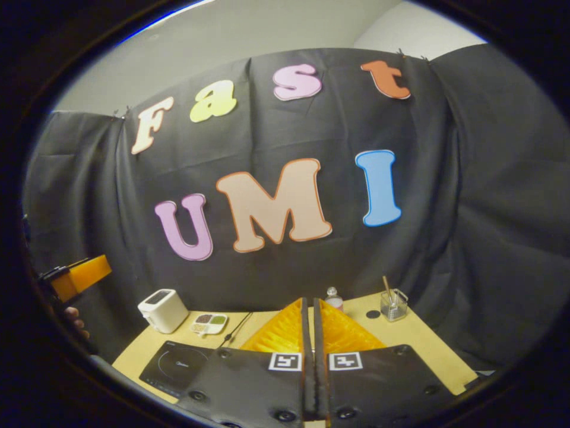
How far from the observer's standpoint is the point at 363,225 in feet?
2.162

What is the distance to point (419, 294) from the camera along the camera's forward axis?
26.90 inches

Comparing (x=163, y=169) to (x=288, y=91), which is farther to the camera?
(x=163, y=169)

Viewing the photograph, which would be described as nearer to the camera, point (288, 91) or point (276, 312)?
point (288, 91)

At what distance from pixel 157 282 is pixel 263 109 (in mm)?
1037

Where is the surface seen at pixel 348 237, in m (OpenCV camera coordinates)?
(0.235, 0.098, 0.670)

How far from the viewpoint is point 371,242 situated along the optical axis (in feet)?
2.195

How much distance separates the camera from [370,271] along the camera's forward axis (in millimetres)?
691

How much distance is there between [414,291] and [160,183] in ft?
4.224

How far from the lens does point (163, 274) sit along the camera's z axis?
2.491ft

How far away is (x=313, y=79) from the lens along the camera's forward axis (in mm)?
588

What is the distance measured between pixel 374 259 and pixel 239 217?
0.554m

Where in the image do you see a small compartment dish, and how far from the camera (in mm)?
(209, 323), 656 mm

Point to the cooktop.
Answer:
(176, 365)

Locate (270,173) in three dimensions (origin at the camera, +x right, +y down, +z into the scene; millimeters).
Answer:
(-52, -158, 650)

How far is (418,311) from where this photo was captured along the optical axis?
26.58 inches

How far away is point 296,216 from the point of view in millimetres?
664

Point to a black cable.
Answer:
(228, 337)

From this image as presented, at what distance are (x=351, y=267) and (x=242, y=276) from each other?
1.444ft

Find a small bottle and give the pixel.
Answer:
(332, 297)
